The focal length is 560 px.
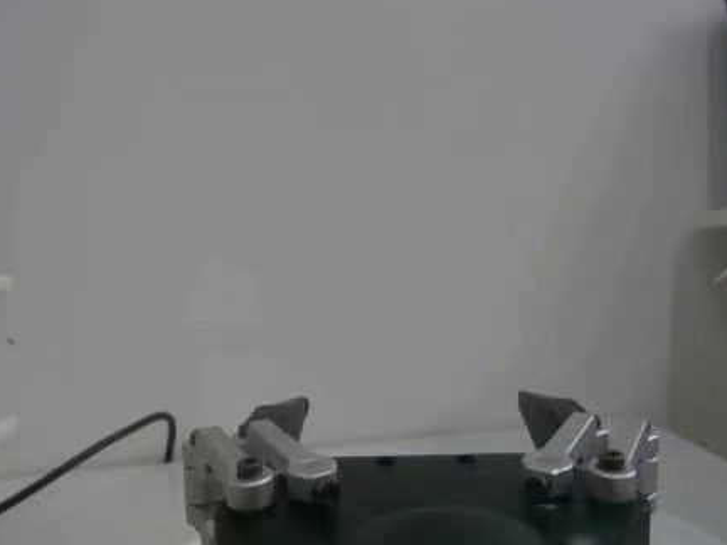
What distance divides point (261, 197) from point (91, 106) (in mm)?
174

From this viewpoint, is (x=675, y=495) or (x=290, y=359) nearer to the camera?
(x=675, y=495)

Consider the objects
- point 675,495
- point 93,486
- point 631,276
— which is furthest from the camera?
point 631,276

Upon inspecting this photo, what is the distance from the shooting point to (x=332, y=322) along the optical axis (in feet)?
1.829

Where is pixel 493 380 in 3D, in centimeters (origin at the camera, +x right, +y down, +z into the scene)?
(13.7, 11.4, 57.1)

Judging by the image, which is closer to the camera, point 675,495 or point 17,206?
point 675,495

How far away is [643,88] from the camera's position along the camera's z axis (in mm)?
569

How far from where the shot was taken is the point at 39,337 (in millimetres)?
541

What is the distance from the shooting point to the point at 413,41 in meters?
0.551

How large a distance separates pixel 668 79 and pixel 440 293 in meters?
0.335

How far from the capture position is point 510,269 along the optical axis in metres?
0.567

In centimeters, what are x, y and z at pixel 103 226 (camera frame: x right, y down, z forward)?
(-24.4, -4.3, 53.9)

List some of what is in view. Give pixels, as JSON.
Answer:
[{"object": "black cord", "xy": [64, 468]}]

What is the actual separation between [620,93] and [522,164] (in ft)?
0.430

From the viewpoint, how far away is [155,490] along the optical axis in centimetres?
48.4

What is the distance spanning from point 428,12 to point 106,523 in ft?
1.750

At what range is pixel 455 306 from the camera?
0.565 metres

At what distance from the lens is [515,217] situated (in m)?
0.565
